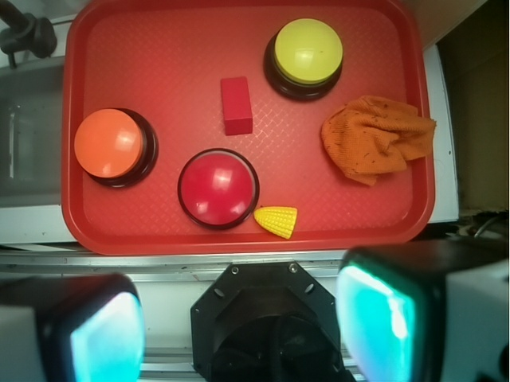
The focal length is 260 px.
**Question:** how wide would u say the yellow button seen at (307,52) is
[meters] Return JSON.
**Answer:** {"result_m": 0.072}

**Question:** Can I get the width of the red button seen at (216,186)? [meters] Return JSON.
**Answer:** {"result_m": 0.080}

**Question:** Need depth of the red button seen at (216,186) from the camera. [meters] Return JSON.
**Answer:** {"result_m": 0.254}

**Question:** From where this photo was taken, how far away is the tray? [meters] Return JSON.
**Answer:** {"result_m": 0.283}

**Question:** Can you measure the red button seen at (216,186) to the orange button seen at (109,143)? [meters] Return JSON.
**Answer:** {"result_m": 0.115}

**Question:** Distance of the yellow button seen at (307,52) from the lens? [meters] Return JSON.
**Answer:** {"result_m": 0.263}

